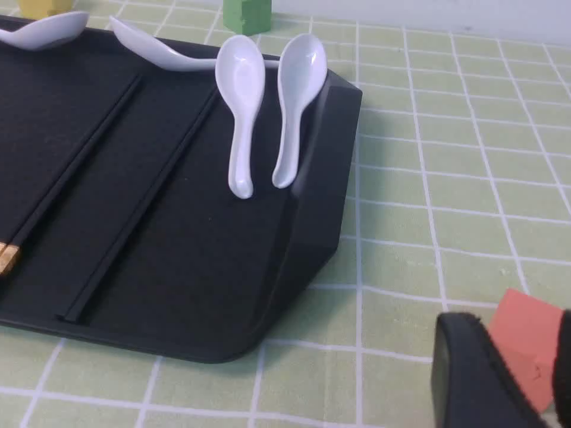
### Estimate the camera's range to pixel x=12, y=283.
28.4cm

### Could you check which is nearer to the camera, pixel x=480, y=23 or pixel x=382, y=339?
pixel x=382, y=339

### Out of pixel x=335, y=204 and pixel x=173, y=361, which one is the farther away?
pixel x=335, y=204

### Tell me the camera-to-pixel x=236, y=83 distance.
41.9cm

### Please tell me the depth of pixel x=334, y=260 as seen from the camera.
30.8cm

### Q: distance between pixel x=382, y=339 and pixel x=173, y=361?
10.3cm

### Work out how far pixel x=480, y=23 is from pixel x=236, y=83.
28.9cm

